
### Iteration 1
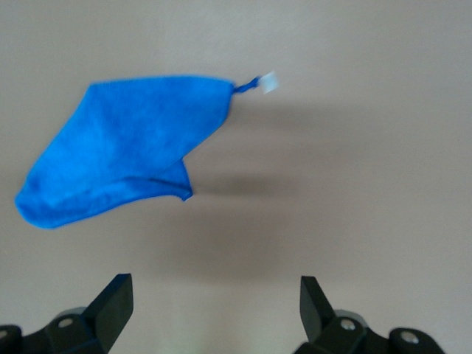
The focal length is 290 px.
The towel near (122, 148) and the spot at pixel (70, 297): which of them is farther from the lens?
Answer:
spot at pixel (70, 297)

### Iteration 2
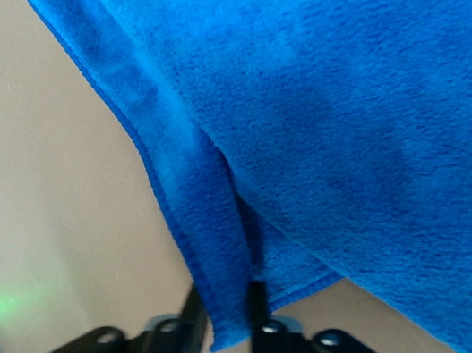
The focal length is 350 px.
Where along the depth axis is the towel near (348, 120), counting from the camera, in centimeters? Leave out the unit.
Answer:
12.1
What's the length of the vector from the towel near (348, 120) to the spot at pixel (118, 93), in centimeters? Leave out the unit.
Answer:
11.3

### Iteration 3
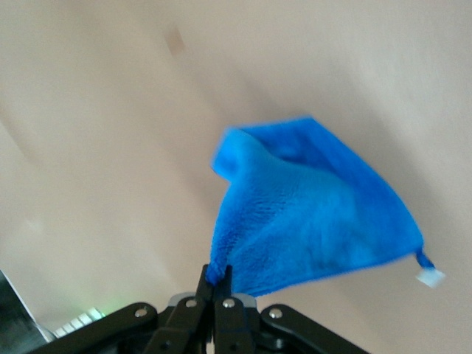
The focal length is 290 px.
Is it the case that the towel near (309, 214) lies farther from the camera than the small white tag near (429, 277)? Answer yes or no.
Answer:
No
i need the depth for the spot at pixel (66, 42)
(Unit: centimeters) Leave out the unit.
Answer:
45.0
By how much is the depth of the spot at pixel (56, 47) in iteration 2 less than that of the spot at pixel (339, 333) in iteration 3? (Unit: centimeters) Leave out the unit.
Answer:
15.9
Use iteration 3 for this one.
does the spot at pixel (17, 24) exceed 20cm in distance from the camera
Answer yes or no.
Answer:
Yes
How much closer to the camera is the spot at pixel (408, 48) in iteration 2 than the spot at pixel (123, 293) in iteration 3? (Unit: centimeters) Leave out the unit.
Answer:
43.6
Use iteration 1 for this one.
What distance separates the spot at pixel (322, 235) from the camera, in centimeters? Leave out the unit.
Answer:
44.9
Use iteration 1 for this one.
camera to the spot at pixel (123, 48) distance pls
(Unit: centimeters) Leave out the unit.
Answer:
35.7
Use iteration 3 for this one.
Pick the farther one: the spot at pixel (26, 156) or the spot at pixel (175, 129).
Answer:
spot at pixel (26, 156)
